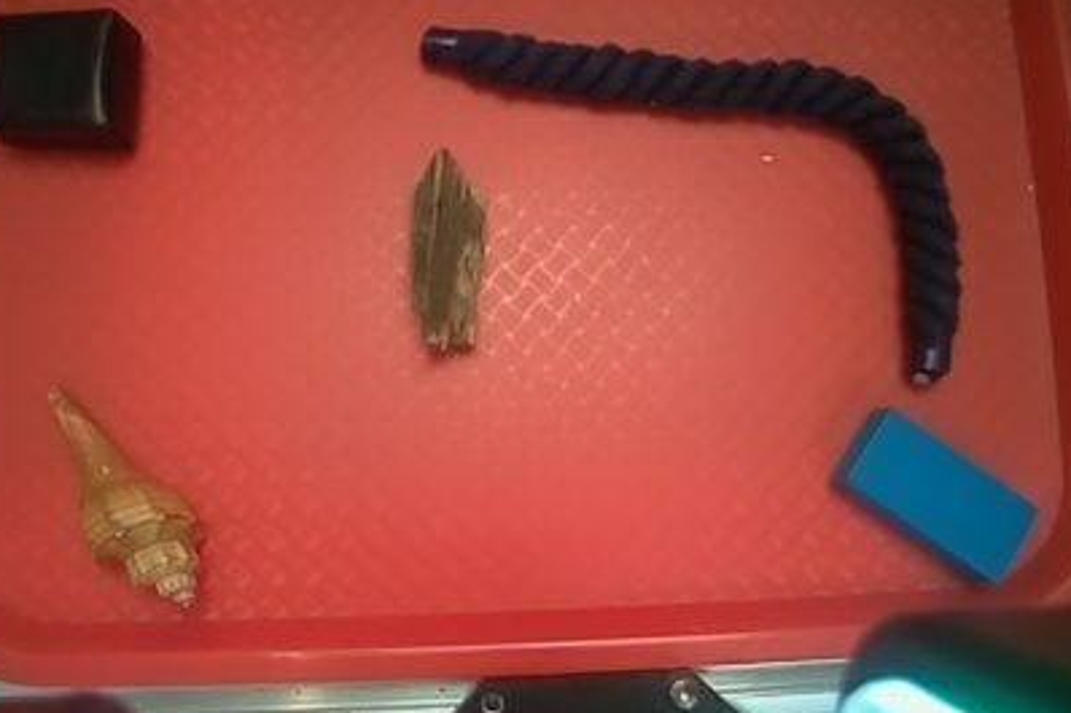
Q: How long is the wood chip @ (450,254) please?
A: 6.4 cm
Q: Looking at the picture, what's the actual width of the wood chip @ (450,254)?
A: 2.4 cm
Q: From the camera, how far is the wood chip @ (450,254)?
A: 28.2 cm
